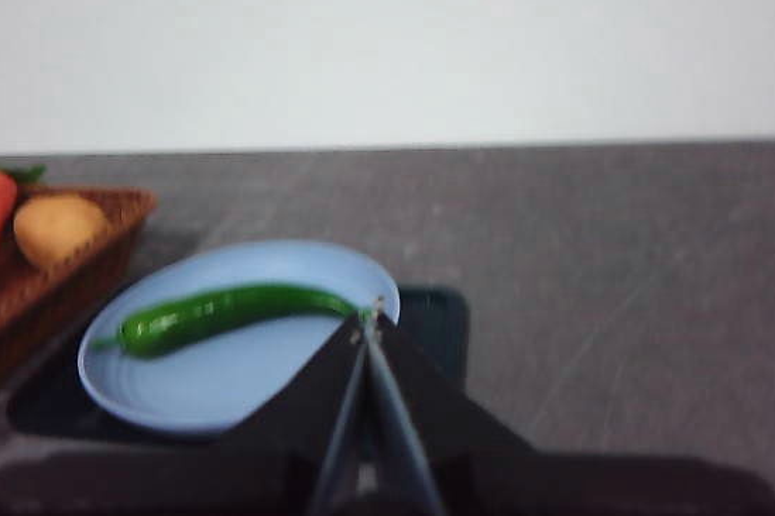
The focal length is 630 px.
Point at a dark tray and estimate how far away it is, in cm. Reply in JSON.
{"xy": [50, 406], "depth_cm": 38.3}
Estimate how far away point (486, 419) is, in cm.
8.8
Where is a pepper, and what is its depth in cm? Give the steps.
Location: (153, 332)
Edge pixels: (94, 341), (329, 293)
Span in the image = √((329 - 94)² + (341 - 293)²) = 240 px
Real span ≈ 15.0 cm
Distance from the camera = focal length · real span / span in the image = 630 · 15.0 / 240 = 39.4 cm
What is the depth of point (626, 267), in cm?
48.1
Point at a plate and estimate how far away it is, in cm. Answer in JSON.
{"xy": [196, 391], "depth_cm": 38.2}
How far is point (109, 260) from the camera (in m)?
0.489
